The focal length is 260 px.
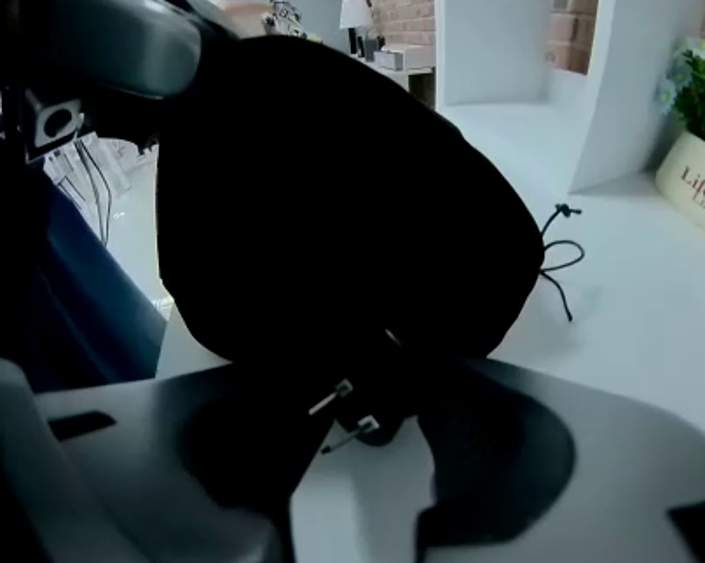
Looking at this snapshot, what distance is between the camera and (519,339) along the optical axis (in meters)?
0.138

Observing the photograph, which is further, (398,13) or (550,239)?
(398,13)

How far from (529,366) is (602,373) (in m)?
0.045

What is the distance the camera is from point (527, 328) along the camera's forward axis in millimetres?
140

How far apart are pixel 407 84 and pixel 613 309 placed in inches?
40.52

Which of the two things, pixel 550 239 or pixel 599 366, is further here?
pixel 550 239

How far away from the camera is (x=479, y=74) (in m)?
0.313

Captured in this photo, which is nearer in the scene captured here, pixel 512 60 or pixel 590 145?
pixel 590 145

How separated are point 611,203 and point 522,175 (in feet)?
0.318

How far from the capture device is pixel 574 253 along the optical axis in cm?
16.0

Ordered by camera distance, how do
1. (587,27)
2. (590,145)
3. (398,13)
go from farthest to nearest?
(398,13) → (587,27) → (590,145)

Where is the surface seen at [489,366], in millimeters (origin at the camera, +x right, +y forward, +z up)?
(43, 79, -29)

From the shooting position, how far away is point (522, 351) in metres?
0.133

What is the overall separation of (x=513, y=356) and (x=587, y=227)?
5.62 inches

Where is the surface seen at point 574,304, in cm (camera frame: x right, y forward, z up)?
(14.2, 14.0, -2.2)

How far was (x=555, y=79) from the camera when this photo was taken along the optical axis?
0.974ft

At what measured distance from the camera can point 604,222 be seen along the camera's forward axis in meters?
0.168

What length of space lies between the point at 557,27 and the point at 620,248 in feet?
1.743

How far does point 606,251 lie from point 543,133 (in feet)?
0.745

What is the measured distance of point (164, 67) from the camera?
0.049 metres

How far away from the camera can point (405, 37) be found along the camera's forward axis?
0.894 metres

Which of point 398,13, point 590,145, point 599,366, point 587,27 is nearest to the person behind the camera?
point 599,366

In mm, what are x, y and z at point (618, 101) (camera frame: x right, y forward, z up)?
(230, 123, 141)
